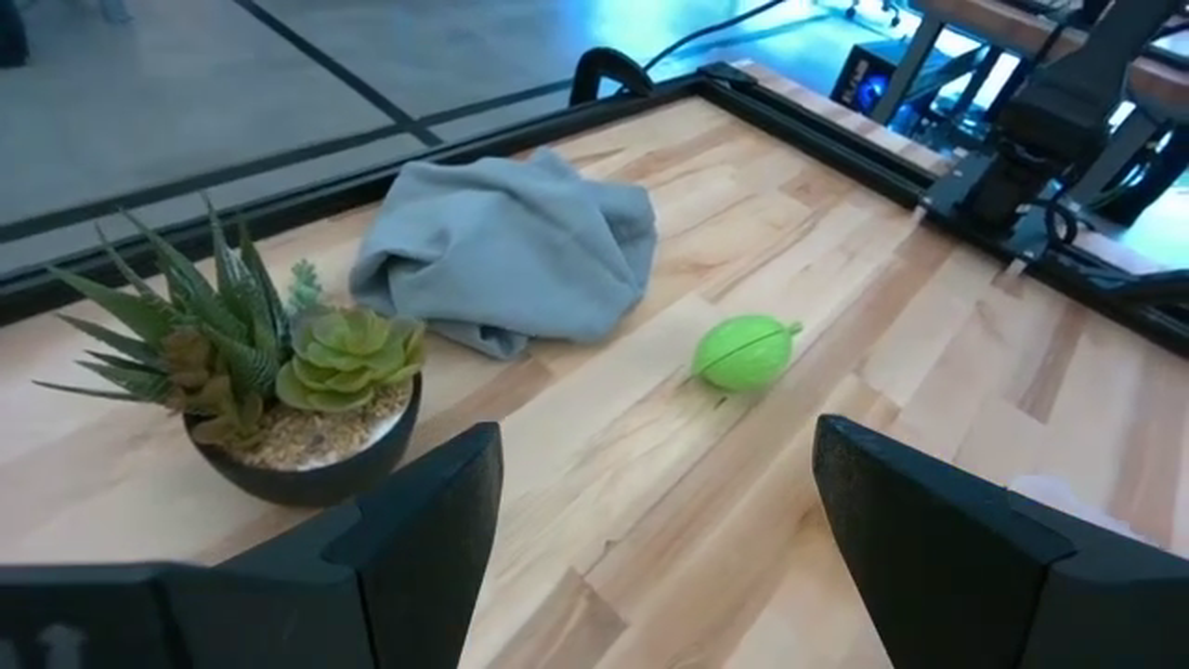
**Question:** Can you tell me which is farther away, the potted plant near (287, 381) or the grey cloth near (509, 244)?
(A) the potted plant
(B) the grey cloth
**Answer:** B

**Question:** how wide is the grey cloth near (509, 244), more than 8.4 centimeters?
(A) No
(B) Yes
**Answer:** B

**Question:** Distance of the green fruit near (745, 346) from the lens?
(A) 39.2 centimeters
(B) 24.3 centimeters
**Answer:** A

